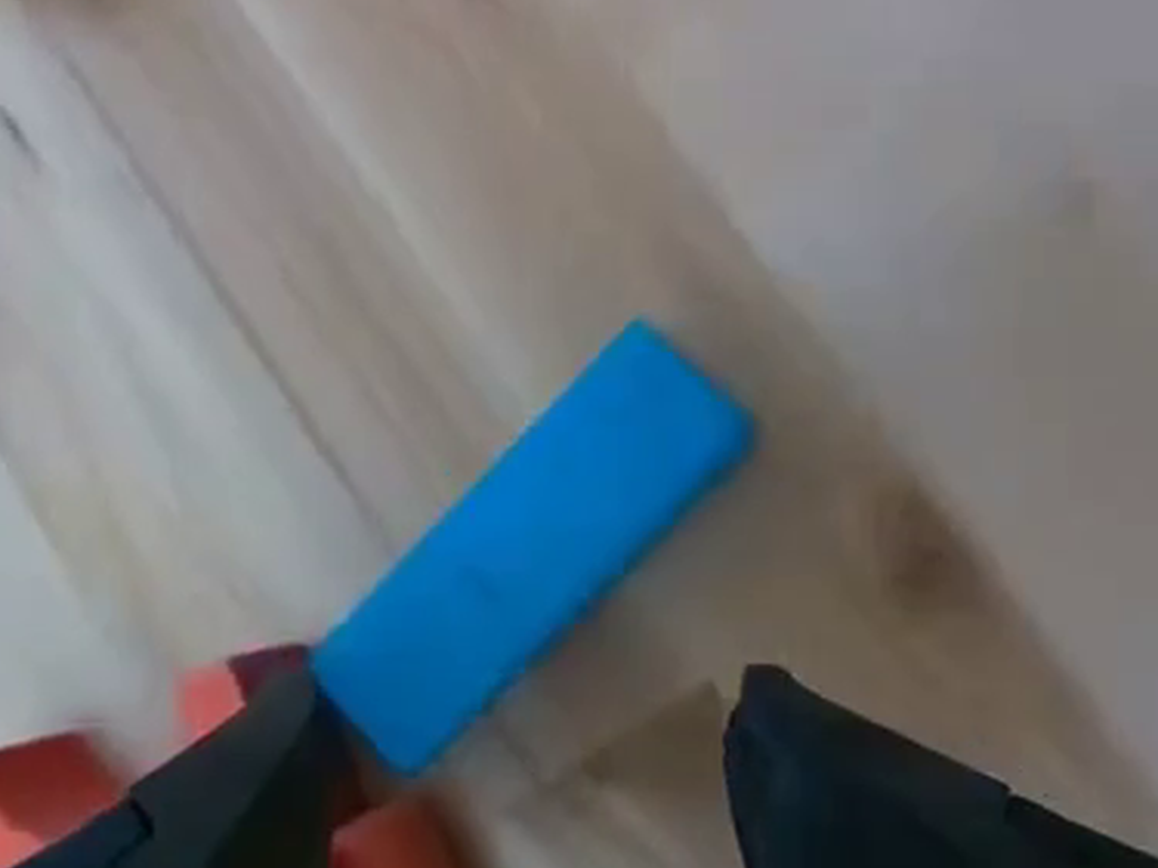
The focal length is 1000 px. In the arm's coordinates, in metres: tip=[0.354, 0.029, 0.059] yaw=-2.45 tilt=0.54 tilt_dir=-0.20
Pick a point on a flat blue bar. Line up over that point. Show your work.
Flat blue bar: pixel (538, 545)
Where the gripper would land: (618, 687)
Error right in the image ≈ -0.009 m
Error up in the image ≈ 0.023 m
Image right, in the arm's axes = (cos(yaw), sin(yaw)) = (cos(-2.45), sin(-2.45)) = (-0.770, -0.638)
Image up, in the arm's axes = (-sin(yaw), cos(yaw)) = (0.638, -0.770)
Move = error right · image right + error up · image up = -0.009 · (-0.770, -0.638) + 0.023 · (0.638, -0.770) = (0.022, -0.012) m
New position = tip + move = (0.354, 0.029) + (0.022, -0.012) = (0.376, 0.017) m
Distance to move = √(0.022² + (-0.012)²) = 0.025 m
Lined up to begin with (within 0.02 m)? 0.025 ≥ 0.02, so no
